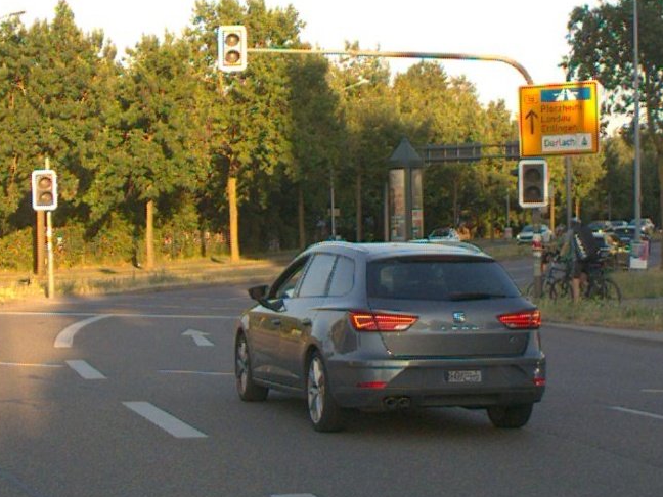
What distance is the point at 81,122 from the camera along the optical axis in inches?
2669

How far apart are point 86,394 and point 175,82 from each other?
63908 mm

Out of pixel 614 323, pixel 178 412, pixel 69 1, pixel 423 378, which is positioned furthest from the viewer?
pixel 69 1

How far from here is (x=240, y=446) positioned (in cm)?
1171

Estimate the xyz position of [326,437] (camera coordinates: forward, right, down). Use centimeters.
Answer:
(1227, -4, 133)

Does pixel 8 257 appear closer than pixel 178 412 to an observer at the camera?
No

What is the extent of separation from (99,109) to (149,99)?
15.6 feet

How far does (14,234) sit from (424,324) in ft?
221

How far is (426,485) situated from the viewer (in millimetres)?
10041

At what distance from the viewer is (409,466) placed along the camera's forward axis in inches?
423

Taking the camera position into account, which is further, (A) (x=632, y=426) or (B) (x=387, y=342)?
(A) (x=632, y=426)

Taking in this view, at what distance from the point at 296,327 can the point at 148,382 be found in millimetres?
3695

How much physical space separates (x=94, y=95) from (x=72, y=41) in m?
2.50

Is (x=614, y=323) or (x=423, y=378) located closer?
(x=423, y=378)

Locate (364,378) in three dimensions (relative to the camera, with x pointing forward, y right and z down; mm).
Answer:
(11970, 232, 892)

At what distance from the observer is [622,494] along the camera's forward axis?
9.64 meters

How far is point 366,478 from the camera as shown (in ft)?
34.0

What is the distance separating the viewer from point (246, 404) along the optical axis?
14748mm

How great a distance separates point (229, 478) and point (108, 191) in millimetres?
67537

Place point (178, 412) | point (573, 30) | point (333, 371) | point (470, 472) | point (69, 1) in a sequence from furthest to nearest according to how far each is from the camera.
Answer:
point (69, 1), point (573, 30), point (178, 412), point (333, 371), point (470, 472)

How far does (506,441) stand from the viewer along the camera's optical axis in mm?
12116

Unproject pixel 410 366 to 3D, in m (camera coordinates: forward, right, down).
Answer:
(11.77, 0.56, 0.80)

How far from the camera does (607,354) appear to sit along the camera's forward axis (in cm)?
2139
